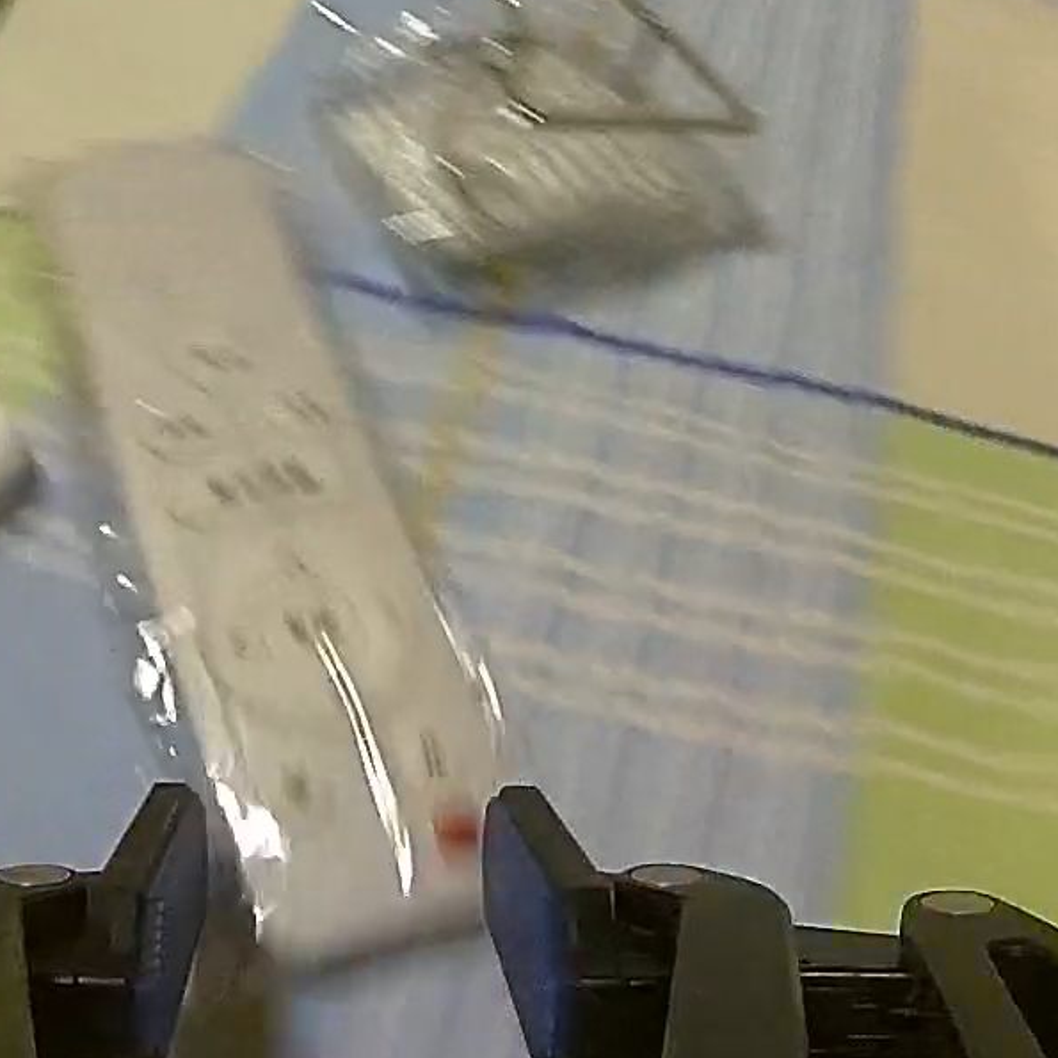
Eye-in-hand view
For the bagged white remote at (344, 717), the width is 39 mm.
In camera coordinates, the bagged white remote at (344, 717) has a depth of 179 mm.
